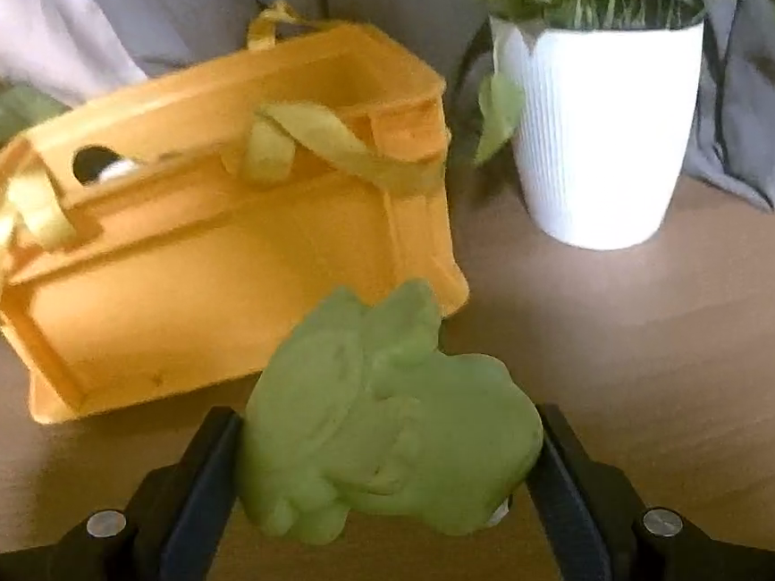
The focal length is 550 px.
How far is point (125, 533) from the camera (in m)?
0.069
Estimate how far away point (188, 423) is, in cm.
28.8
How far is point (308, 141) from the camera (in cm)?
22.2
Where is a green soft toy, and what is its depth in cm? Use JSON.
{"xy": [388, 444], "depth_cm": 8.9}
